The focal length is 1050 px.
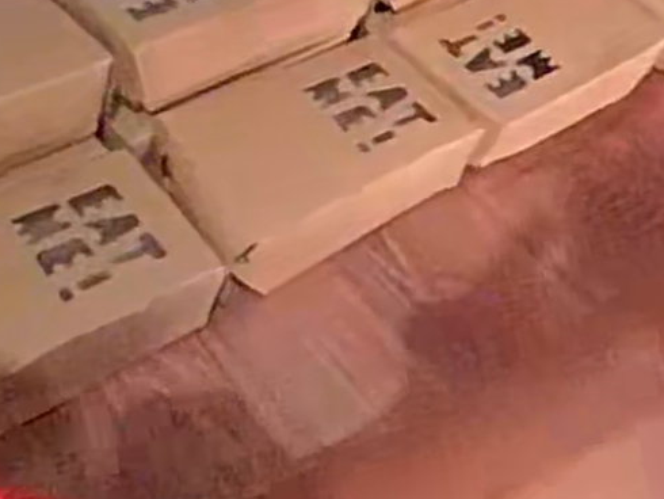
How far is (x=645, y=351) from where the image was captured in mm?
208

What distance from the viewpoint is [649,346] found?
0.207 metres

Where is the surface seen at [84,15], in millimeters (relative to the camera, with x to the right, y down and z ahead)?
(-118, -112, 506)

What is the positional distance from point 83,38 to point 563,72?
25.9 centimetres

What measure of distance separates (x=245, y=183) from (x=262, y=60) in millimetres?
78

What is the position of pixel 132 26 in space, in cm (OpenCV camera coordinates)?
(-9.4, -10.6, 49.9)

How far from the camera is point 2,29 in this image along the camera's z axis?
0.491m

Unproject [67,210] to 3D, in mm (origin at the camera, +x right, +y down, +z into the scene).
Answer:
(-121, -18, 488)

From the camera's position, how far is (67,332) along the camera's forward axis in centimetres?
44.9

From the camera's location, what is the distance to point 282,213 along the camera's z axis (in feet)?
1.627

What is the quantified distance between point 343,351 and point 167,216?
0.364ft

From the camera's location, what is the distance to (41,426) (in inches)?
19.09

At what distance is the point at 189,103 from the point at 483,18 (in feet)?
0.592

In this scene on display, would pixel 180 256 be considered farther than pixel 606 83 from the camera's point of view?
No

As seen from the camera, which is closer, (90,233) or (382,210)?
(90,233)

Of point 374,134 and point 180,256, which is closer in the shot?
point 180,256

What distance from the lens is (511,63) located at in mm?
581

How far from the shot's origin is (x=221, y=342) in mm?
517

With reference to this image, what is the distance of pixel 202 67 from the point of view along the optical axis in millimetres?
520

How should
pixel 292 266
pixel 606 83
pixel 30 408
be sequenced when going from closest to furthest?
pixel 30 408
pixel 292 266
pixel 606 83

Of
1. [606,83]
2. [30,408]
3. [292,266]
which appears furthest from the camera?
[606,83]

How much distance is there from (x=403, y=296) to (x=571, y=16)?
0.203 m

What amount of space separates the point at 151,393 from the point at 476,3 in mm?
295
